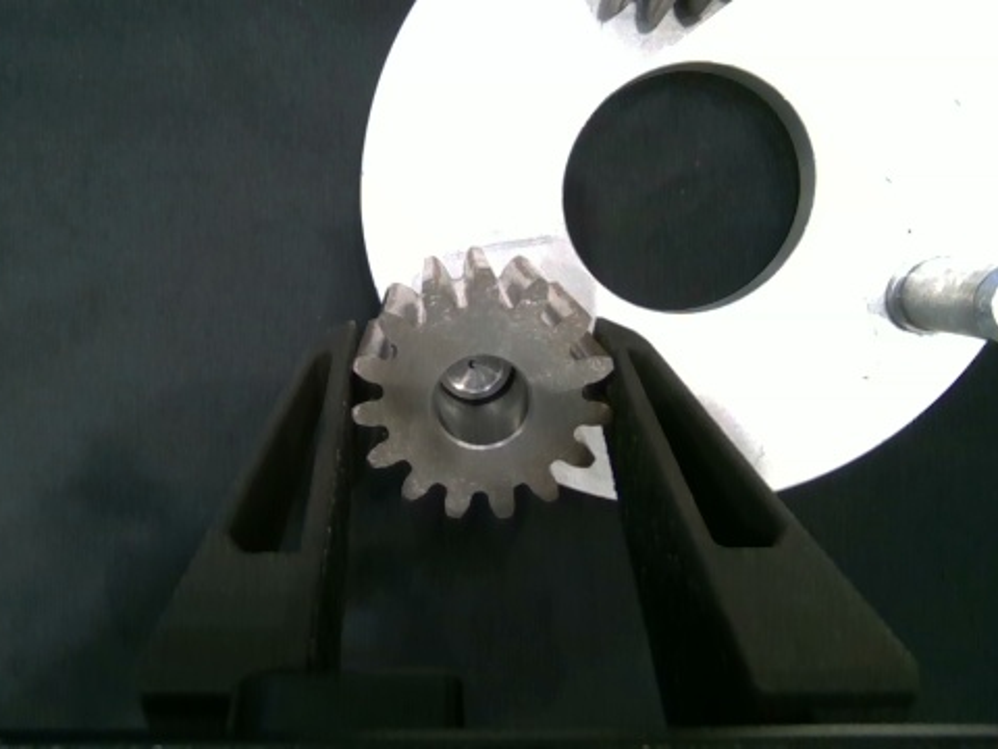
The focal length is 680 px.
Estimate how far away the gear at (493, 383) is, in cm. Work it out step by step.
Physical span ≈ 3.4 cm
Edges: (375, 383), (593, 383)
Span in the image = 593 − 375 = 218 px
Distance from the camera = focal length × physical span / span in the image = 680 × 3.4 / 218 = 10.6 cm
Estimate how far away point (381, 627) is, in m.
0.175
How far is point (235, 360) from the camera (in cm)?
16.5
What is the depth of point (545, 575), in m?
0.166
